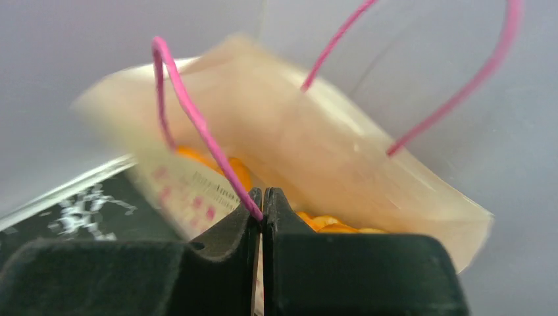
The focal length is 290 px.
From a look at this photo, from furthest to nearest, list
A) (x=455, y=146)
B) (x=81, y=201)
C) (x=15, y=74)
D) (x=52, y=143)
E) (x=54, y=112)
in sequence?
(x=81, y=201) → (x=52, y=143) → (x=54, y=112) → (x=15, y=74) → (x=455, y=146)

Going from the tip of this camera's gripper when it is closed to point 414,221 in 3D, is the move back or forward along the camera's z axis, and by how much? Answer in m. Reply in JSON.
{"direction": "forward", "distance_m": 0.069}

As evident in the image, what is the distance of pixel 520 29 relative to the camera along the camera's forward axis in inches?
6.43

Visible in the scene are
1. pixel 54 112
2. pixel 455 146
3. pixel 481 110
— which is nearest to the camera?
pixel 481 110

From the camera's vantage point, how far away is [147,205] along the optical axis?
1.263ft

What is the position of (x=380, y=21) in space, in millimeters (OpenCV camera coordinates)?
(80, -110, 224)

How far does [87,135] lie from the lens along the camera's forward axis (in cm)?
35.8

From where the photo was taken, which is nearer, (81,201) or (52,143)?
(52,143)

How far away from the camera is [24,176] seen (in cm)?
33.7

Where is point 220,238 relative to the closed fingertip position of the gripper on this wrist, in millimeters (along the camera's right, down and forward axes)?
(-8, 5, -70)

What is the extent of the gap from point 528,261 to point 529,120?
0.121 m

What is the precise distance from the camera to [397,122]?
0.825 ft

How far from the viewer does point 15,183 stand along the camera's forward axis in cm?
33.6

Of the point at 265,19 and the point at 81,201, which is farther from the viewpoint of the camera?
the point at 81,201

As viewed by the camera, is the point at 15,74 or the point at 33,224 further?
the point at 33,224

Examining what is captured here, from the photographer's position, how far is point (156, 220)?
379 millimetres

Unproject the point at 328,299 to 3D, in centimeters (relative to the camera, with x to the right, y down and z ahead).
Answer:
(0.5, 1.4, 3.0)

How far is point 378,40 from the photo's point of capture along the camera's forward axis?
23.2 cm

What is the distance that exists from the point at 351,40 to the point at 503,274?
0.802ft

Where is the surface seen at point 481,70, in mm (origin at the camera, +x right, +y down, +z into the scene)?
(134, -59, 186)

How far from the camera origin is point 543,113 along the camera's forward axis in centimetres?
17.3

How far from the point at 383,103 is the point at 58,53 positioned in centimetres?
29.9

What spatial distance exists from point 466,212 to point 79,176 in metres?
0.438

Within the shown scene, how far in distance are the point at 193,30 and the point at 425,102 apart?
0.898 ft

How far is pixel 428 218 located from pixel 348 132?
8.8 centimetres

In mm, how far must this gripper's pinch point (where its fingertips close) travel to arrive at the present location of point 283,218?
53

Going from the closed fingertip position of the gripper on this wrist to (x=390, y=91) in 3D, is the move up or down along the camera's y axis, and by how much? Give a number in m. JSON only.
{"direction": "up", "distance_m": 0.077}
